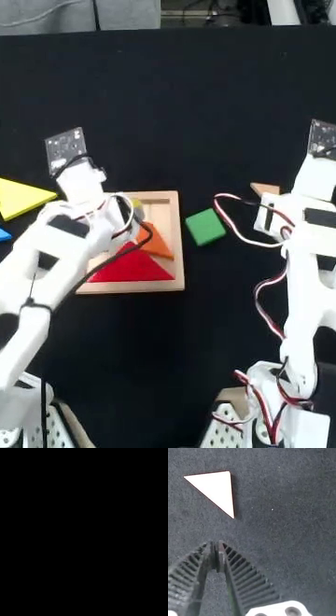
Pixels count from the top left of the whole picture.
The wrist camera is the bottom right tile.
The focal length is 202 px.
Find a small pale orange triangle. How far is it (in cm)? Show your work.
Pixel: (215, 489)
Opposite edges: (208, 498), (229, 472)
Size in the image = √((229 − 208)² + (498 − 472)²) = 33 px
True size ≈ 2.7 cm
Distance from the camera = focal length × true size / size in the image = 202 × 2.7 / 33 = 16.5 cm
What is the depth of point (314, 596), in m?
0.16
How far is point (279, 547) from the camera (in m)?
0.16
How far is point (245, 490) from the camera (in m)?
0.16
